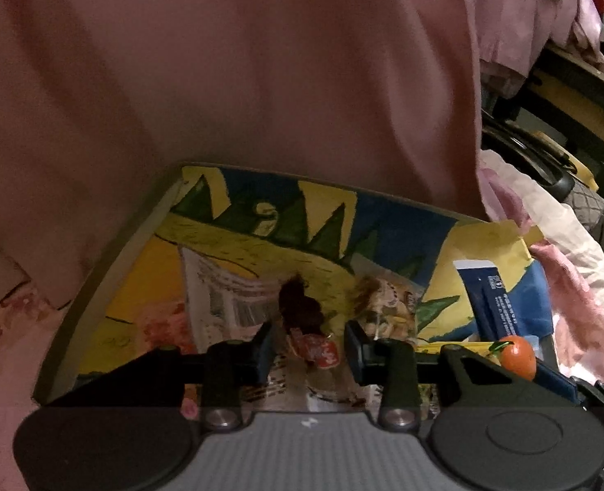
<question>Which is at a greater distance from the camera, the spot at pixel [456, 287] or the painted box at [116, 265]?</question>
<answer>The spot at pixel [456, 287].</answer>
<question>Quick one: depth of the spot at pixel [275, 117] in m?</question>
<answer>0.274 m.</answer>
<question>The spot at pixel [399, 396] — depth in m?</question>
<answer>0.066 m.</answer>
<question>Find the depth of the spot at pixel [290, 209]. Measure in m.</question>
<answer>0.276 m.</answer>
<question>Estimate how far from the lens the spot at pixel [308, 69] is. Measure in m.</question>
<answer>0.238 m.</answer>
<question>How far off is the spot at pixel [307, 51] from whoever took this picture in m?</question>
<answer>0.226 m.</answer>
